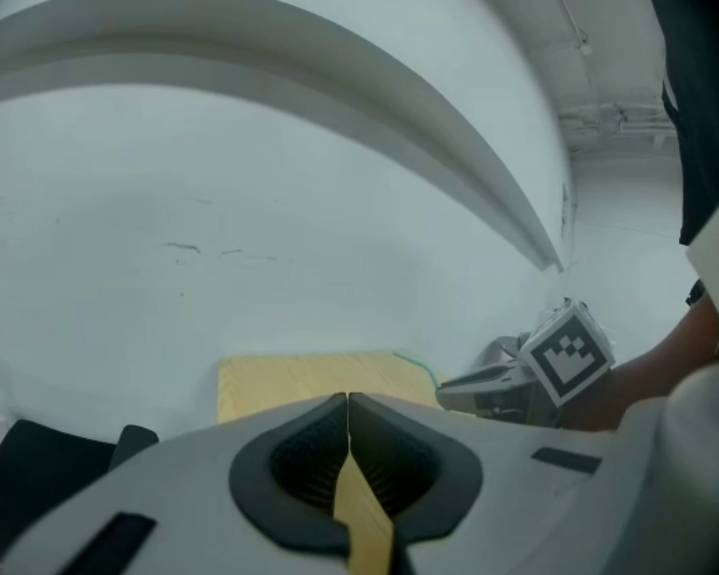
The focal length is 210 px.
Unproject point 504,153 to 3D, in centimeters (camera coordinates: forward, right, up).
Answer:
(61.6, 53.9, 49.7)

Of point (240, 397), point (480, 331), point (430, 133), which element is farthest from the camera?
point (480, 331)

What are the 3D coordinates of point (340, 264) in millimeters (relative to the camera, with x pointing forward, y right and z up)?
(539, -48, 62)

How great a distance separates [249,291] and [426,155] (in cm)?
68.0

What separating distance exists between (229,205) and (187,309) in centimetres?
24.1

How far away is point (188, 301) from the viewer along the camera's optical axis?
35.5 centimetres

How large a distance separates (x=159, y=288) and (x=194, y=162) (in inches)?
10.57

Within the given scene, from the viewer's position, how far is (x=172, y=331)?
342mm

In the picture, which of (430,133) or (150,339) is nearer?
(150,339)

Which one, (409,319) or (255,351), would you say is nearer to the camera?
(255,351)

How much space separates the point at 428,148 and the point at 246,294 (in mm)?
717

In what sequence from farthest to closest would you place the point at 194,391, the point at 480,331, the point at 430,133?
the point at 480,331 > the point at 430,133 > the point at 194,391

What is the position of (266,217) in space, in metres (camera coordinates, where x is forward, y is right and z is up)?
(0.415, -0.200, 0.155)

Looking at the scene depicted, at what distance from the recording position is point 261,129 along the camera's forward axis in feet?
1.185

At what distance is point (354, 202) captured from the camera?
0.522 m

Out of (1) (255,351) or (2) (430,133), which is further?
(2) (430,133)

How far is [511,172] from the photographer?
66.2 centimetres

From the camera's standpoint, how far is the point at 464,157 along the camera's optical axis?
669mm

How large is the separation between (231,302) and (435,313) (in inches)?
28.33

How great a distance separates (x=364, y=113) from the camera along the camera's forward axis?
0.476 m

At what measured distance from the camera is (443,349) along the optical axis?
91.5cm

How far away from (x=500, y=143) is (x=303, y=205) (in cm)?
72.9

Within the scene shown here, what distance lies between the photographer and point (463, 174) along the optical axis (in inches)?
29.30
